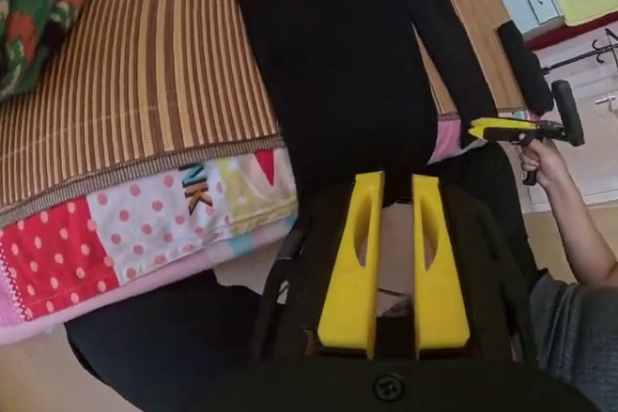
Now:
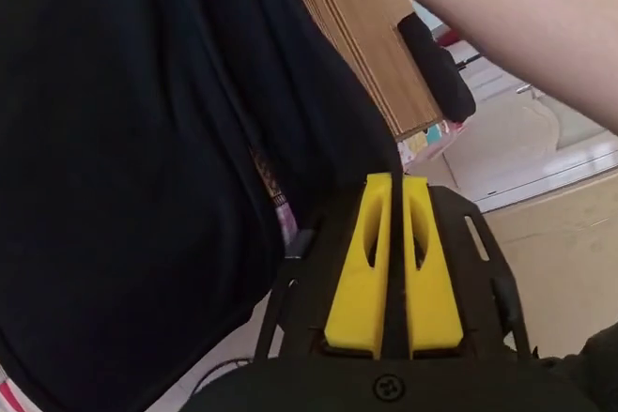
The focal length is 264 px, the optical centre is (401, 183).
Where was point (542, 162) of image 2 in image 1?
[611, 175]
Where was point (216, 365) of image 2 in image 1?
hidden
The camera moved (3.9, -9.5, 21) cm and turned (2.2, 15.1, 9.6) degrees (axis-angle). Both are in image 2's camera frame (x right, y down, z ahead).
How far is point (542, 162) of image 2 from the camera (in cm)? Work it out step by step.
Same point in image 1: (611, 175)
Lens distortion: too large to triangulate
Depth: about 222.3 cm
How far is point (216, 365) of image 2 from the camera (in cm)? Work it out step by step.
Same point in image 1: hidden, so can't triangulate
Depth: about 52.5 cm
